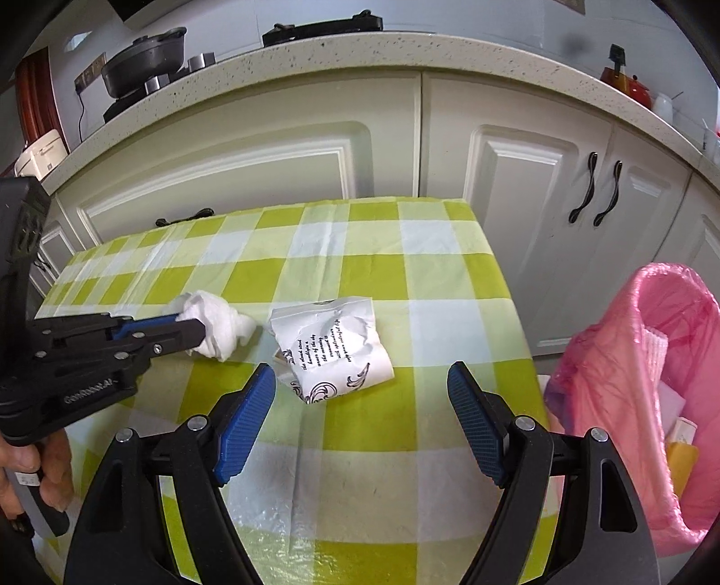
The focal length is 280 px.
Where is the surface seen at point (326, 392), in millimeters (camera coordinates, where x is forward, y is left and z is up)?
(134, 18, -48)

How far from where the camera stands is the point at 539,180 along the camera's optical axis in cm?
30.7

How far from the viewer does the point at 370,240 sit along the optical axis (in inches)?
10.73

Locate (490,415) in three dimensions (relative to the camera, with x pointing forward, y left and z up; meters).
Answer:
(0.078, -0.042, -0.039)

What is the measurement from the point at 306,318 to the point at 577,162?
1.363ft

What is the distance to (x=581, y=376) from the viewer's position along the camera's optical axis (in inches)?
5.88

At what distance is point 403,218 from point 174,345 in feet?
0.826

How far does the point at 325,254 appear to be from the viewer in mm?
262

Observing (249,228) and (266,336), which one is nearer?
(266,336)

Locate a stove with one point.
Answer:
[324,27]

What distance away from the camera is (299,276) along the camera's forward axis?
0.245 m

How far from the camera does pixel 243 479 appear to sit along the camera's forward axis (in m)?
0.133

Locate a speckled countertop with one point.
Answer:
[360,49]

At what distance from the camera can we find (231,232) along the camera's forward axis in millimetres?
306

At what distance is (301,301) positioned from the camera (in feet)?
0.736

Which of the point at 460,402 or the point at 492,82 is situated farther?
the point at 492,82

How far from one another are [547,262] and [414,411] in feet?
1.391

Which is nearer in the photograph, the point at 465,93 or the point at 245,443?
the point at 245,443

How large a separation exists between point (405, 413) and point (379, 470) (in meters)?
0.039
